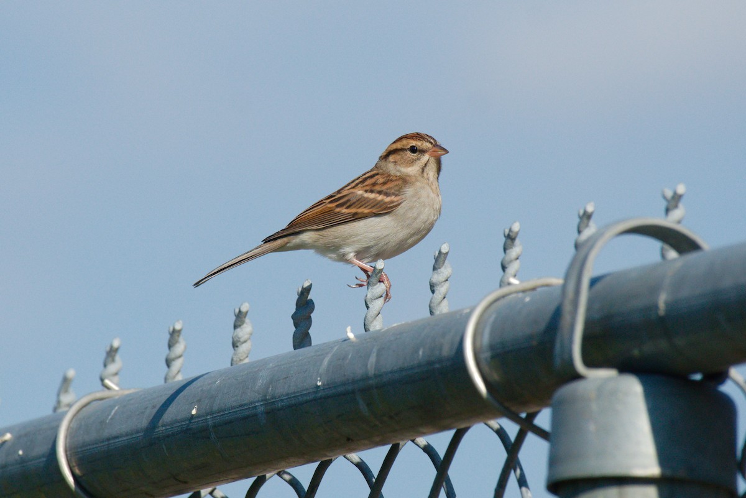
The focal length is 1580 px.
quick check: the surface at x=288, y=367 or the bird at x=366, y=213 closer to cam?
I'd say the surface at x=288, y=367.
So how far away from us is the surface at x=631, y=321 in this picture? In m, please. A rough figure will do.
About 0.32 meters from the camera.
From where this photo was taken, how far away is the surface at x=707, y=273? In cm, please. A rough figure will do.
Maybe 31 centimeters.
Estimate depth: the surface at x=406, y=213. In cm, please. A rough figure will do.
About 70 centimeters from the camera.
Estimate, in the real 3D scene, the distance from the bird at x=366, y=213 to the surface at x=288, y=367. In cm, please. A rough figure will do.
That's roughly 35 centimeters.
